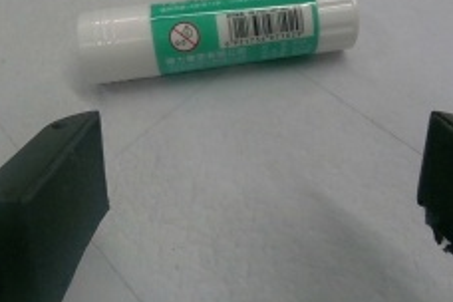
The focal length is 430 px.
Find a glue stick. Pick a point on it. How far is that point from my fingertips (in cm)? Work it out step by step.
Where the fingertips would meet: pixel (257, 138), depth ≈ 11.2 cm
Glue stick: pixel (219, 30), depth ≈ 14.6 cm
Ahead = object depth - fingertip depth = 14.6 - 11.2 = 3.4 cm
Right of the fingertips ≈ -1.0 cm
Down from the fingertips ≈ -3.4 cm
Distance = √(ahead² + right² + down²) = √(3.4² + (-1.0)² + (-3.4)²) = 4.9 cm
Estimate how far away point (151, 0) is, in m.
0.189
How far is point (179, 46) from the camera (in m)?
0.146
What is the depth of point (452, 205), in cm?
8.5
